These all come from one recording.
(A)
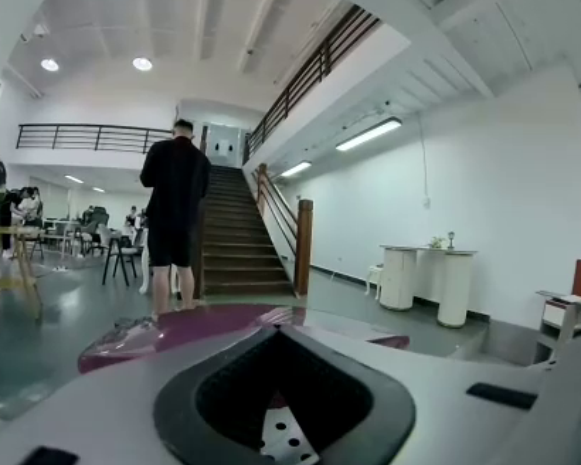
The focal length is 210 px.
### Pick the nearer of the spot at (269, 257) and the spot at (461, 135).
the spot at (461, 135)

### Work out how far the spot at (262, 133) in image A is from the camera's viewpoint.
494cm

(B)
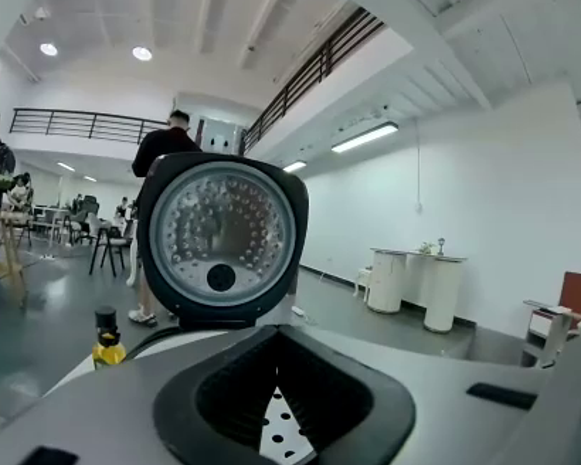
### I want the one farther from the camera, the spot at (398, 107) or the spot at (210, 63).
the spot at (210, 63)

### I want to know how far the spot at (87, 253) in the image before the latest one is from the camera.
379cm

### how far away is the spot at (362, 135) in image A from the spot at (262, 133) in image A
295cm

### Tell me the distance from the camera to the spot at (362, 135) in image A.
278cm

